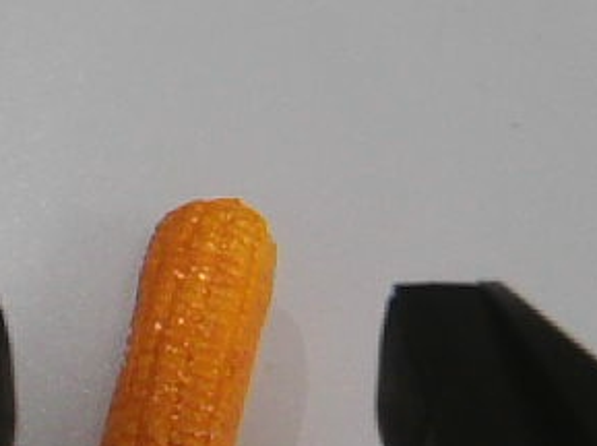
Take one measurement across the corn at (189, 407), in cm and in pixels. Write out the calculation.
True size ~ 3.8 cm
Edges: (116, 391), (239, 419)
Apparent size = sqrt((239 - 116)**2 + (419 - 391)**2) = 126 px
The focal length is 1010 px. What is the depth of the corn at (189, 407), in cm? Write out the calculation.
Distance from the camera = focal length * true size / apparent size = 1010 * 3.8 / 126 = 30.5 cm
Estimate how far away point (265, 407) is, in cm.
34.3
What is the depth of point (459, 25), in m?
0.459
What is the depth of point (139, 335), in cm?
31.7
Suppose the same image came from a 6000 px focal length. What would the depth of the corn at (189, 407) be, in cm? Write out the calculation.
Distance from the camera = focal length * true size / apparent size = 6000 * 3.8 / 126 = 181.0 cm
